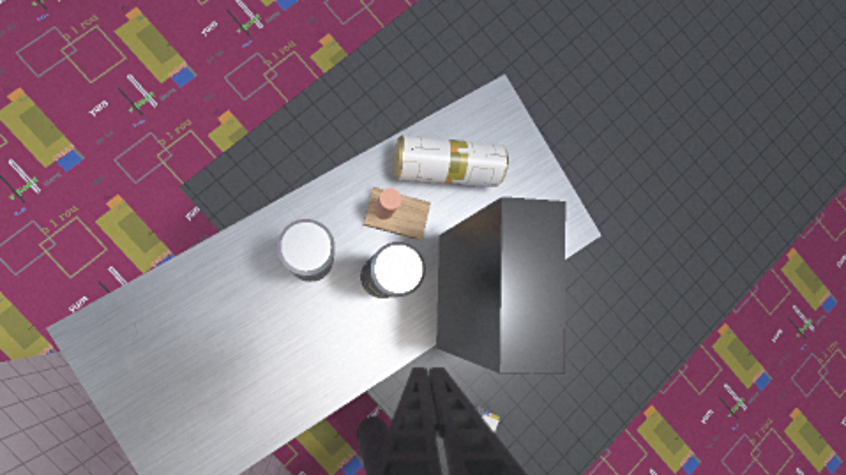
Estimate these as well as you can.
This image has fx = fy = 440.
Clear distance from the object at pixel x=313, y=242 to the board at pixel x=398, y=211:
5 centimetres
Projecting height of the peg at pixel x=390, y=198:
6 centimetres
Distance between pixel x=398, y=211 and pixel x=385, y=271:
15 centimetres
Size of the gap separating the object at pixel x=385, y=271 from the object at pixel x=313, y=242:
4 centimetres
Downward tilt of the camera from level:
75 degrees
